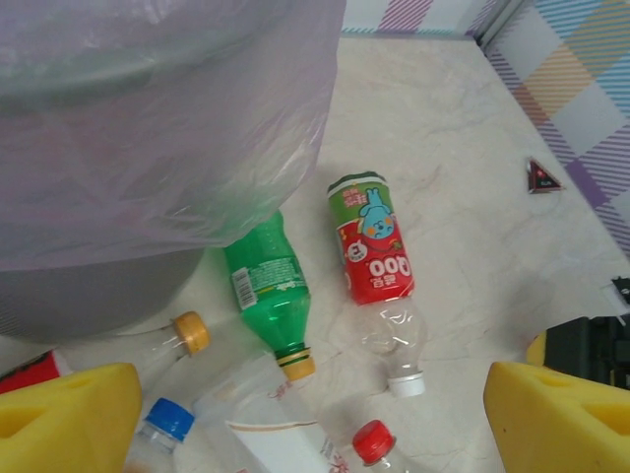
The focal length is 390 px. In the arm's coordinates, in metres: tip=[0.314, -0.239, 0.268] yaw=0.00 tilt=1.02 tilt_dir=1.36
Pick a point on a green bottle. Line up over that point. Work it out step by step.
Green bottle: at (268, 276)
Going straight down, the gripper lands at: (212, 436)
Error right in the picture: about 0.027 m
Error up in the picture: about 0.112 m
Picture right, in the arm's axes = (cos(yaw), sin(yaw)) = (cos(0.00), sin(0.00)) = (1.000, 0.000)
Picture up, in the arm's axes = (-sin(yaw), cos(yaw)) = (0.000, 1.000)
Move = error right * picture right + error up * picture up = 0.027 * (1.000, 0.000) + 0.112 * (0.000, 1.000) = (0.027, 0.112) m
Target = tip + move = (0.314, -0.239) + (0.027, 0.112) = (0.341, -0.127) m
Distance to move = sqrt(0.027^2 + 0.112^2) = 0.115 m
Lined up before moving (within 0.02 m)? 0.115 >= 0.02, so no
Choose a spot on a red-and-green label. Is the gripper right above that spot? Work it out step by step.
Red-and-green label: at (379, 275)
Going straight down, the gripper lands at: (212, 436)
Error right in the picture: about 0.127 m
Error up in the picture: about 0.127 m
Picture right, in the arm's axes = (cos(yaw), sin(yaw)) = (cos(0.00), sin(0.00)) = (1.000, 0.000)
Picture up, in the arm's axes = (-sin(yaw), cos(yaw)) = (0.000, 1.000)
Move = error right * picture right + error up * picture up = 0.127 * (1.000, 0.000) + 0.127 * (0.000, 1.000) = (0.127, 0.127) m
Target = tip + move = (0.314, -0.239) + (0.127, 0.127) = (0.441, -0.112) m
Distance to move = sqrt(0.127^2 + 0.127^2) = 0.180 m
Lined up (within 0.02 m)? 0.180 >= 0.02, so no
